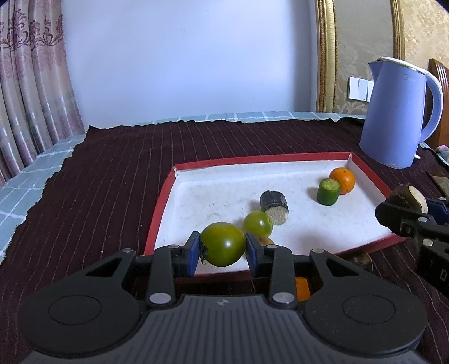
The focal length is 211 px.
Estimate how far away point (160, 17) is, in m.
0.653
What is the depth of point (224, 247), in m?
0.131
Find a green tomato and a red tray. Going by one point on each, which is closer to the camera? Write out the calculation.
Green tomato: pixel (223, 243), depth ~ 13.1 cm
Red tray: pixel (156, 212), depth ~ 24.3 cm
Comparison: 13.1 < 24.3
Closer to the camera: green tomato
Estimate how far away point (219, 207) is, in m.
0.290
